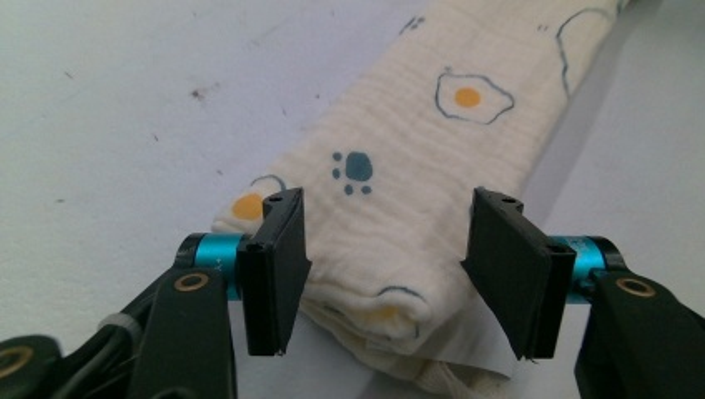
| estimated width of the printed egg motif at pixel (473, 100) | 3.0 cm |
